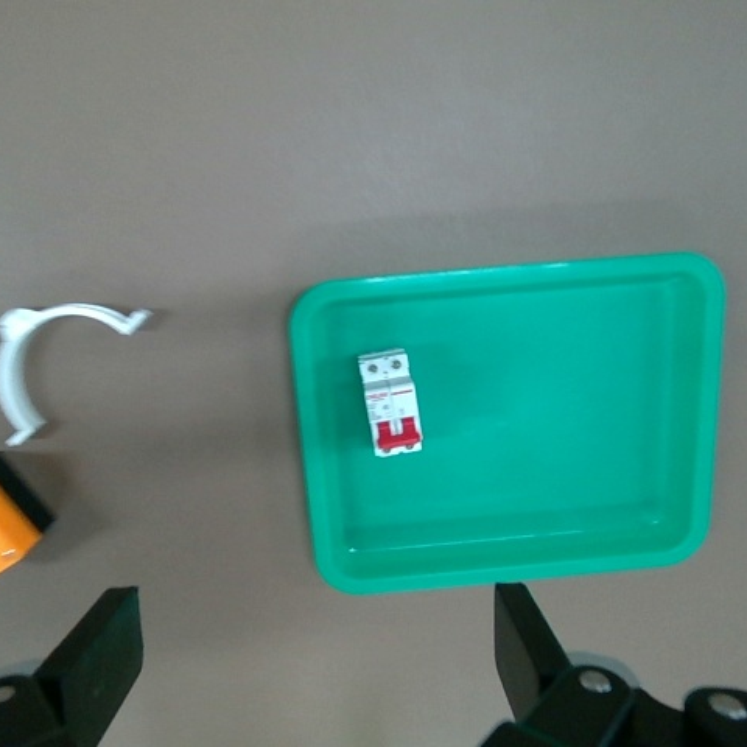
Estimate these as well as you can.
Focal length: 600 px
1. Relative to the gripper's current aim, how far over and up or down is the green tray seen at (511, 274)?
12.9 cm to the right, then 10.2 cm up.
